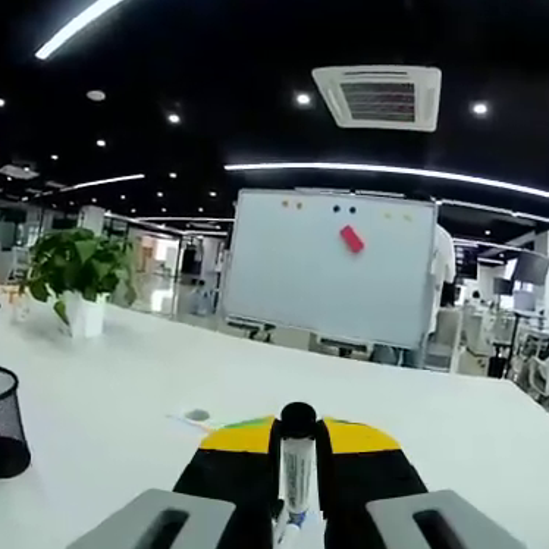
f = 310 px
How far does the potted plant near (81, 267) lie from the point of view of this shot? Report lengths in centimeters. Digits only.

64.7

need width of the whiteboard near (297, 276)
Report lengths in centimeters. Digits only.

60.6

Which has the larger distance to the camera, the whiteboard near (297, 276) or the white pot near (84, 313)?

whiteboard

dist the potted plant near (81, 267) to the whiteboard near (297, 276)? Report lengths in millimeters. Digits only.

881

